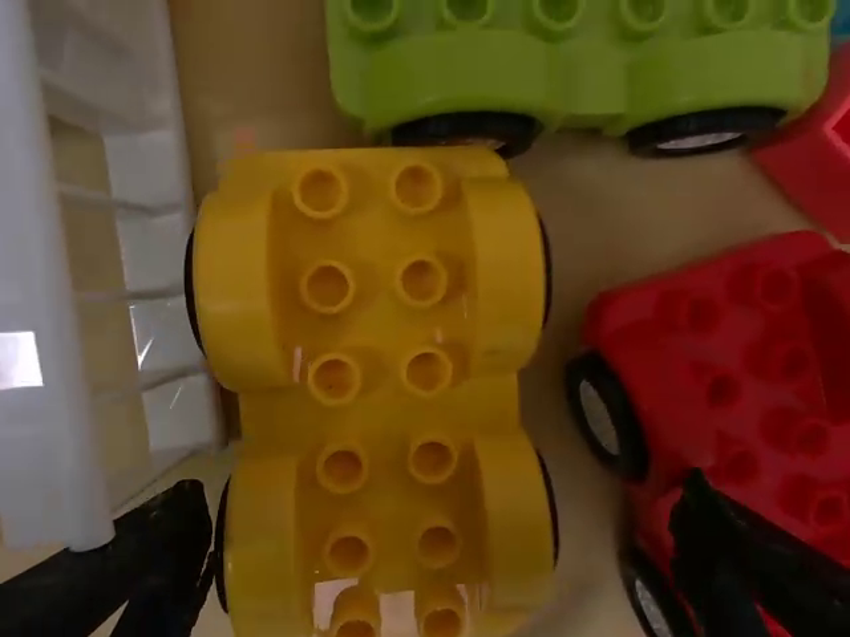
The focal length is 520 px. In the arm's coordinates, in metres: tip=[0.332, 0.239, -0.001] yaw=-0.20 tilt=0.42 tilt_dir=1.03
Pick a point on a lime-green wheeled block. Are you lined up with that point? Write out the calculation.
Lime-green wheeled block: pixel (615, 67)
Where the gripper would land: (439, 511)
Gap right in the picture ≈ 0.035 m
Gap up in the picture ≈ 0.083 m
Picture right, in the arm's axes = (cos(yaw), sin(yaw)) = (cos(-0.20), sin(-0.20)) = (0.980, -0.199)
Picture up, in the arm's axes = (-sin(yaw), cos(yaw)) = (0.199, 0.980)
Move = gap right * picture right + gap up * picture up = 0.035 * (0.980, -0.199) + 0.083 * (0.199, 0.980) = (0.051, 0.074) m
New position = tip + move = (0.332, 0.239) + (0.051, 0.074) = (0.383, 0.313) m
Length of the move = sqrt(0.051^2 + 0.074^2) = 0.090 m
Lined up (within 0.02 m)? 0.090 >= 0.02, so no
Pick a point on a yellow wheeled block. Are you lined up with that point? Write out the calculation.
Yellow wheeled block: pixel (369, 282)
Where the gripper would land: (439, 511)
Gap right in the picture ≈ -0.012 m
Gap up in the picture ≈ 0.041 m
Picture right, in the arm's axes = (cos(yaw), sin(yaw)) = (cos(-0.20), sin(-0.20)) = (0.980, -0.199)
Picture up, in the arm's axes = (-sin(yaw), cos(yaw)) = (0.199, 0.980)
Move = gap right * picture right + gap up * picture up = -0.012 * (0.980, -0.199) + 0.041 * (0.199, 0.980) = (-0.004, 0.043) m
New position = tip + move = (0.332, 0.239) + (-0.004, 0.043) = (0.328, 0.282) m
Length of the move = sqrt((-0.004)^2 + 0.043^2) = 0.043 m
Lined up (within 0.02 m)? 0.043 >= 0.02, so no
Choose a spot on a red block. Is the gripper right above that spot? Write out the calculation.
Red block: pixel (806, 158)
Where the gripper would land: (439, 511)
Gap right in the picture ≈ 0.080 m
Gap up in the picture ≈ 0.068 m
Picture right, in the arm's axes = (cos(yaw), sin(yaw)) = (cos(-0.20), sin(-0.20)) = (0.980, -0.199)
Picture up, in the arm's axes = (-sin(yaw), cos(yaw)) = (0.199, 0.980)
Move = gap right * picture right + gap up * picture up = 0.080 * (0.980, -0.199) + 0.068 * (0.199, 0.980) = (0.092, 0.051) m
New position = tip + move = (0.332, 0.239) + (0.092, 0.051) = (0.424, 0.290) m
Length of the move = sqrt(0.092^2 + 0.051^2) = 0.105 m
Lined up (within 0.02 m)? 0.105 >= 0.02, so no
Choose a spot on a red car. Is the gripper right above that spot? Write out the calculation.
Red car: pixel (712, 370)
Where the gripper would land: (439, 511)
Gap right in the picture ≈ 0.051 m
Gap up in the picture ≈ 0.025 m
Picture right, in the arm's axes = (cos(yaw), sin(yaw)) = (cos(-0.20), sin(-0.20)) = (0.980, -0.199)
Picture up, in the arm's axes = (-sin(yaw), cos(yaw)) = (0.199, 0.980)
Move = gap right * picture right + gap up * picture up = 0.051 * (0.980, -0.199) + 0.025 * (0.199, 0.980) = (0.055, 0.014) m
New position = tip + move = (0.332, 0.239) + (0.055, 0.014) = (0.387, 0.253) m
Length of the move = sqrt(0.055^2 + 0.014^2) = 0.057 m
Lined up (within 0.02 m)? 0.057 >= 0.02, so no
